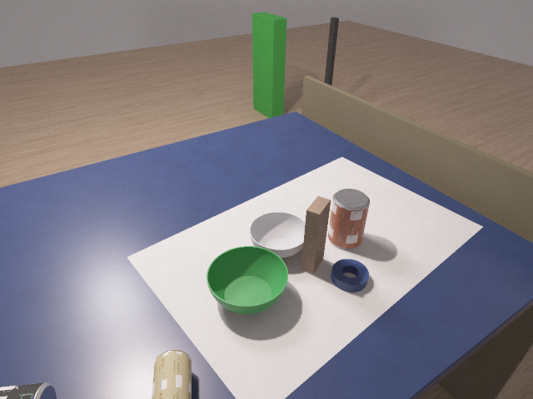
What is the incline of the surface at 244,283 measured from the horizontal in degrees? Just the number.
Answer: 0
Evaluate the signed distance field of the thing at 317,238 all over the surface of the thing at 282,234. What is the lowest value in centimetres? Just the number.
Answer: 1
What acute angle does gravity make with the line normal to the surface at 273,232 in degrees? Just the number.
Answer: 35
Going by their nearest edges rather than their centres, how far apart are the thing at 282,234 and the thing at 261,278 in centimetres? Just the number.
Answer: 1
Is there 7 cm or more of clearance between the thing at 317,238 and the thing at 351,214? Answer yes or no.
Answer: no
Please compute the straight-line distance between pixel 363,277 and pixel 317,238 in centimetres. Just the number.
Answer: 12
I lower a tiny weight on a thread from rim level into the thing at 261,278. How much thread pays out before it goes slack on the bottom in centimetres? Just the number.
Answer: 5
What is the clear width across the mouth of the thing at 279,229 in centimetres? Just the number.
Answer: 12
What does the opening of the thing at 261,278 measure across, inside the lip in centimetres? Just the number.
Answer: 14
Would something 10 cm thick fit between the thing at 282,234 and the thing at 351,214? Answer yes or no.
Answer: no
